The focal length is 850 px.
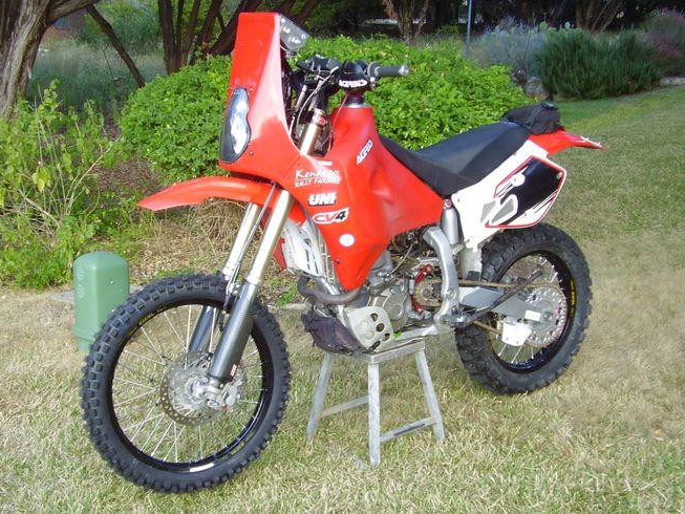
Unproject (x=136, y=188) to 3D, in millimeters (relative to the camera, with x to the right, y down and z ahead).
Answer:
(-1920, -642, 7920)

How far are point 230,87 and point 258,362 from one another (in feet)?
3.60

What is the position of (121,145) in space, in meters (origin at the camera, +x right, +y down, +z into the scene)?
(-1.57, -0.79, 6.03)

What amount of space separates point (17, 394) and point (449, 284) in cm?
217

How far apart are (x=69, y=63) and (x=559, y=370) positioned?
12162mm

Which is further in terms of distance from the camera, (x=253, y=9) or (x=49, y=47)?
(x=49, y=47)

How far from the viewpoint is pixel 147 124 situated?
6.13 meters

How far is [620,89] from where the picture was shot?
15918 millimetres

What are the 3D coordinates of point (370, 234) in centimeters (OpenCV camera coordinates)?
(10, -8, 313)

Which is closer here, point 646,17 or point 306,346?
point 306,346

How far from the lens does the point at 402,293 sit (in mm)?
3524

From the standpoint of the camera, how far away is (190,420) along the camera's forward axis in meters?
3.14

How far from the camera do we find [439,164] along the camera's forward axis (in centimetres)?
348

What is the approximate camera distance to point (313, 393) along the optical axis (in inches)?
163

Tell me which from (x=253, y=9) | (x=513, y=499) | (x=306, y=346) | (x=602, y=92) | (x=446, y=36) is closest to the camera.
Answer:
(x=513, y=499)

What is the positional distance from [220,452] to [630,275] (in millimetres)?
3616

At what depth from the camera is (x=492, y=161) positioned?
364 cm

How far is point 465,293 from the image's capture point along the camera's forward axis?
145 inches

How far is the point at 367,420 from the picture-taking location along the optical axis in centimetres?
388

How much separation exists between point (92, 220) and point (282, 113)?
146 inches

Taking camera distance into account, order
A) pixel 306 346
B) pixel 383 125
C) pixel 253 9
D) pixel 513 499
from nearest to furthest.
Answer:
pixel 513 499
pixel 306 346
pixel 383 125
pixel 253 9

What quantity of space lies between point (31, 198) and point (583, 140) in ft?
13.2
